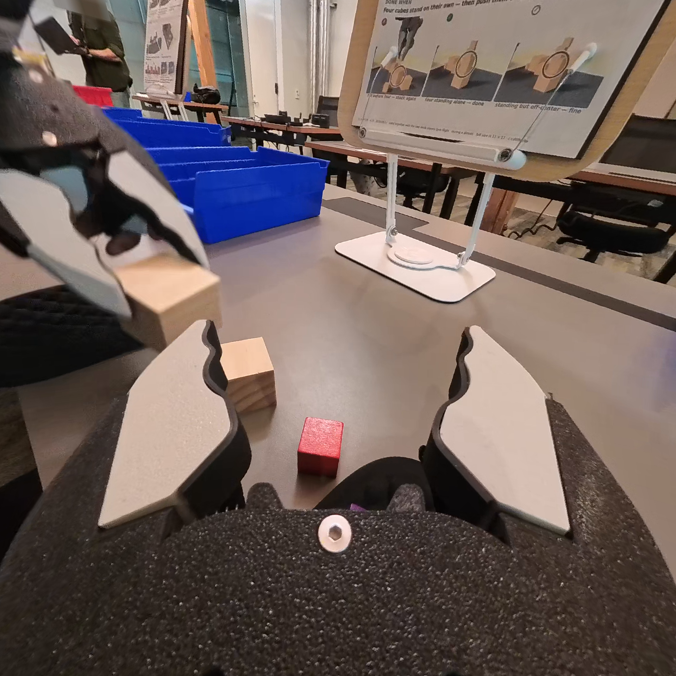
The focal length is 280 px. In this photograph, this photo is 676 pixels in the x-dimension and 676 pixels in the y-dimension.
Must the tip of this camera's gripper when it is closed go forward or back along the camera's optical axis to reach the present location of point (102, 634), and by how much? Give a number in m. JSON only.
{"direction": "back", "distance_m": 0.105}

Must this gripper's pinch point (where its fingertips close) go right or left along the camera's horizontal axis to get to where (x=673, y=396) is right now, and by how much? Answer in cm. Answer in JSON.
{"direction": "right", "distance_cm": 31.3}

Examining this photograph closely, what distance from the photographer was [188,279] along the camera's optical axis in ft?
0.651

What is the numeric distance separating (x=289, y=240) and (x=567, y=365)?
1.389 feet

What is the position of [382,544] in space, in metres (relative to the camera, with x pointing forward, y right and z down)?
(0.048, 0.008, 0.035)

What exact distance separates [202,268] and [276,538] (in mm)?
204

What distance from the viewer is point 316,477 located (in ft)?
0.590

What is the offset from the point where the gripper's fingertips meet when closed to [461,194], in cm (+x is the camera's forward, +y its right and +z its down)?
(418.6, 188.9, -218.1)

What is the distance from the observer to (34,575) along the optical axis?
47mm

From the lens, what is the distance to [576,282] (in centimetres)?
45.5

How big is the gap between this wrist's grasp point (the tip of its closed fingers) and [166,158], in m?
0.581

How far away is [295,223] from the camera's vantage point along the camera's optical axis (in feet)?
1.839

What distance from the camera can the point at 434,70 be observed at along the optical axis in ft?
1.066

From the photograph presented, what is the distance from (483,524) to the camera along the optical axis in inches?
2.41

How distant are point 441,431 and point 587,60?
0.373m

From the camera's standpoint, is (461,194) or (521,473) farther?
(461,194)

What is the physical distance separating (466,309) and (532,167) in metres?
0.159

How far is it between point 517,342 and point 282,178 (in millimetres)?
439

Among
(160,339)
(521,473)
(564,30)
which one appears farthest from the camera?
(564,30)

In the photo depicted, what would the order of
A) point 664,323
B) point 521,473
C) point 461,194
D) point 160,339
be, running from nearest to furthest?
point 521,473 → point 160,339 → point 664,323 → point 461,194

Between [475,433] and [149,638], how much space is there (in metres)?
0.071

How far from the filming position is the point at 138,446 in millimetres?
68

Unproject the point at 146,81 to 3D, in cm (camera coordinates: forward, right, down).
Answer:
(110.3, -74.3, -99.8)

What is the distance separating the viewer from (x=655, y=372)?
0.954 ft

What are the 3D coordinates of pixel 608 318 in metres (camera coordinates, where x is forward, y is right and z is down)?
(0.369, 0.351, -0.025)

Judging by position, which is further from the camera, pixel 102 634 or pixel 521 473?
pixel 521 473

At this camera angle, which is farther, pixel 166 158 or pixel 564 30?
pixel 166 158
